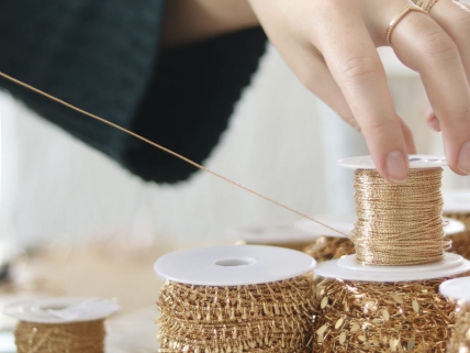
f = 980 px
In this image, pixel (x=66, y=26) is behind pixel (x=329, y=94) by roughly 0.090m.
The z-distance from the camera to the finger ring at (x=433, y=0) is 0.421m.
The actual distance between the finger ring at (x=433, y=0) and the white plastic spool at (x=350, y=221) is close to 0.114m.
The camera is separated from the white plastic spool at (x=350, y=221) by 0.470m.
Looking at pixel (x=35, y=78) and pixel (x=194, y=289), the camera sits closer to pixel (x=194, y=289).
